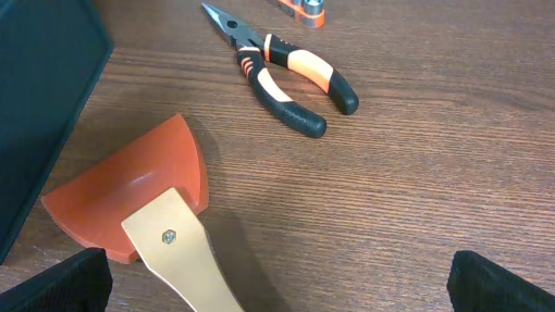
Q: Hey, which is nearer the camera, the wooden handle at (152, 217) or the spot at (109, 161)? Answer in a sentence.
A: From the camera's viewpoint, the closer of the wooden handle at (152, 217) and the spot at (109, 161) is the wooden handle at (152, 217).
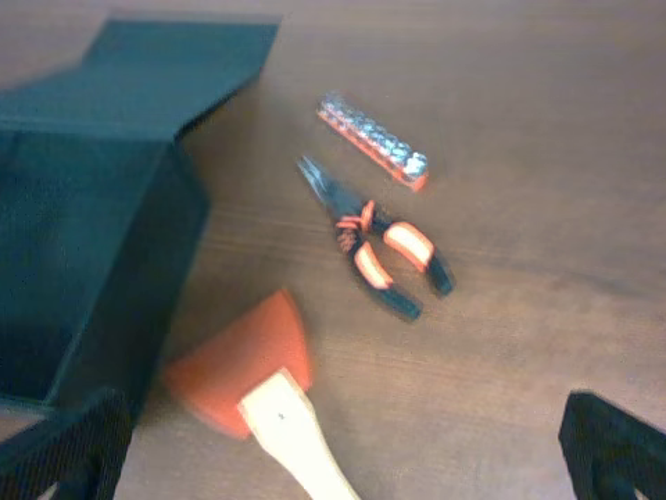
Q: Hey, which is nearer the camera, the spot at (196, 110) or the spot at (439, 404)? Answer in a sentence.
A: From the camera's viewpoint, the closer of the spot at (196, 110) and the spot at (439, 404) is the spot at (439, 404).
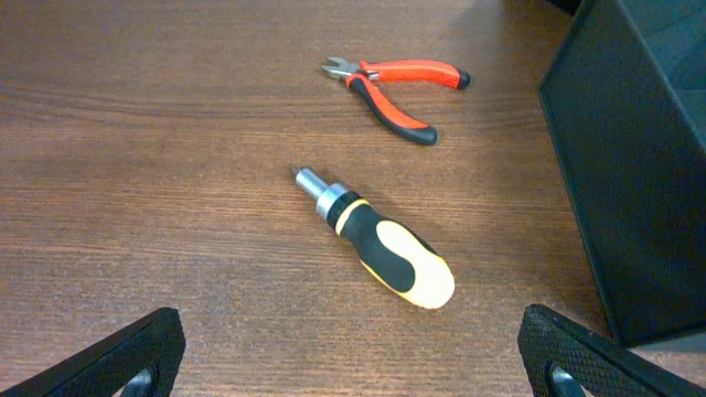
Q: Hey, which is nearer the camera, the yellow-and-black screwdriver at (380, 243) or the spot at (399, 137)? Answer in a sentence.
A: From the camera's viewpoint, the closer of the yellow-and-black screwdriver at (380, 243) and the spot at (399, 137) is the yellow-and-black screwdriver at (380, 243).
